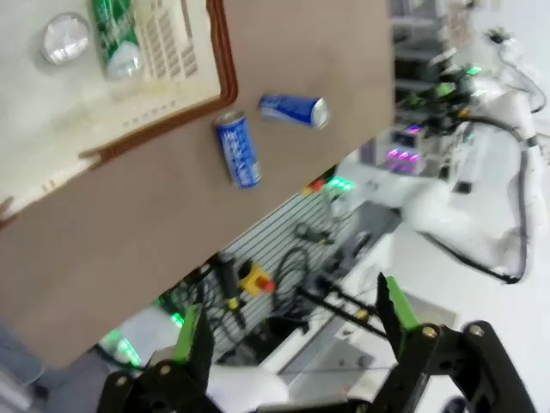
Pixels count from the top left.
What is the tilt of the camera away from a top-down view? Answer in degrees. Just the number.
52
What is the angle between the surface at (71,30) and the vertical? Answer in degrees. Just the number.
85
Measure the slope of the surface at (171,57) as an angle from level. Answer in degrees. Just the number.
88
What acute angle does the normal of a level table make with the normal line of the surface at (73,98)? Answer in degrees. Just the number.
1
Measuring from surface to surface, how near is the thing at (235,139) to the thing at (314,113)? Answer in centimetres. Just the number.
4.3
